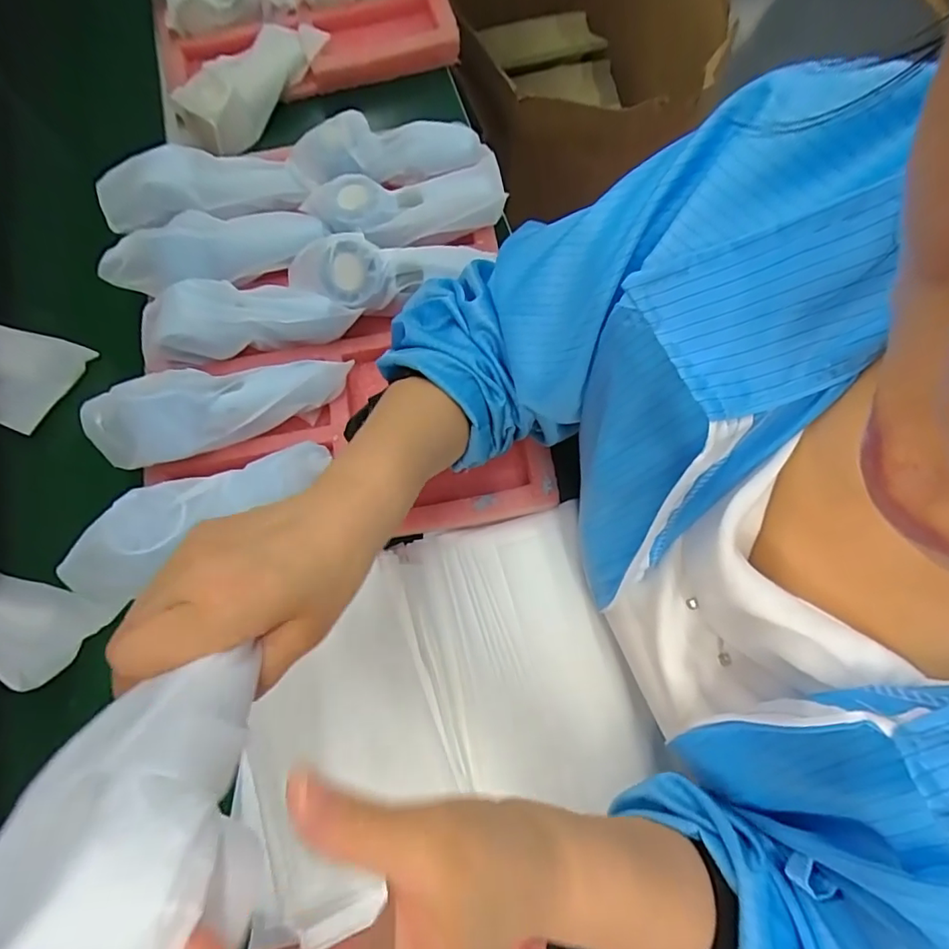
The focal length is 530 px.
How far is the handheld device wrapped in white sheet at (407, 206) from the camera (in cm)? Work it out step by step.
Opposite edges: (301, 210), (501, 180)
Real size ≈ 19.1 cm
Size in pixels = √((501 − 301)² + (210 − 180)²) = 202 px
Depth = focal length × real size ÷ size in pixels = 530 × 19.1 ÷ 202 = 50.1 cm
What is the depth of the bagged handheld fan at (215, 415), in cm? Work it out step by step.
Opposite edges: (84, 432), (353, 365)
Real size ≈ 22.9 cm
Size in pixels = √((353 − 84)² + (432 − 365)²) = 277 px
Depth = focal length × real size ÷ size in pixels = 530 × 22.9 ÷ 277 = 43.8 cm
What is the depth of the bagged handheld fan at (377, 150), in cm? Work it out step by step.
Opposite edges: (291, 147), (488, 150)
Real size ≈ 19.2 cm
Size in pixels = √((488 − 291)² + (150 − 147)²) = 197 px
Depth = focal length × real size ÷ size in pixels = 530 × 19.2 ÷ 197 = 51.7 cm
